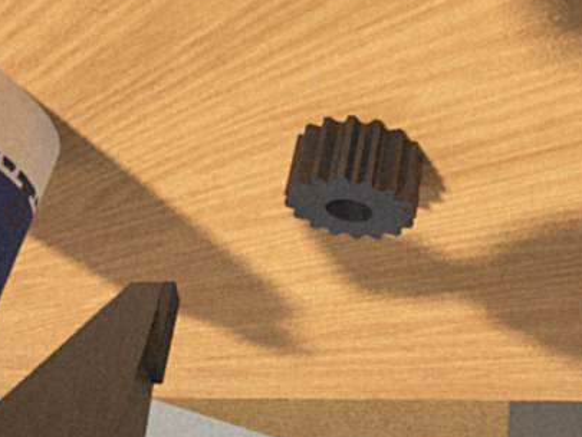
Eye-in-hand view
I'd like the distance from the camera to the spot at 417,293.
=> The z-distance from the camera to the spot at 417,293 is 21 cm.
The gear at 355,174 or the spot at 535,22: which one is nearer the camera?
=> In the depth comparison of the gear at 355,174 and the spot at 535,22, the closer one is the spot at 535,22.
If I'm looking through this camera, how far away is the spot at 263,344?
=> Relative to the camera, the spot at 263,344 sits at a depth of 31 cm.
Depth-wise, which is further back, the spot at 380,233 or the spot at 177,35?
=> From the camera's viewpoint, the farther of the spot at 380,233 and the spot at 177,35 is the spot at 380,233.
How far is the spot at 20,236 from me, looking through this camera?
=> Looking through the camera, the spot at 20,236 is about 15 cm away.
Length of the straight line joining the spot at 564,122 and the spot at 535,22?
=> Between the spot at 564,122 and the spot at 535,22, the distance is 3 cm.
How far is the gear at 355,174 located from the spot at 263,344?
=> Straight-line distance, the gear at 355,174 to the spot at 263,344: 19 cm.
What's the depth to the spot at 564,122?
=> The depth of the spot at 564,122 is 12 cm.
